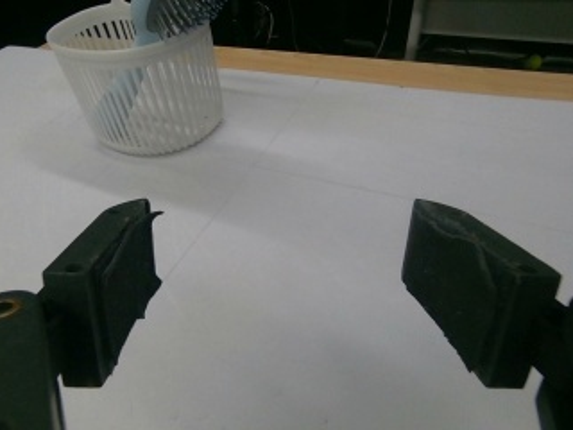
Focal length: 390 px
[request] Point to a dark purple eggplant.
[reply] No dark purple eggplant in view.
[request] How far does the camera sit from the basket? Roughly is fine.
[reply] ~27 centimetres.
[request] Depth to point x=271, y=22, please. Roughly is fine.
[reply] ~183 centimetres.
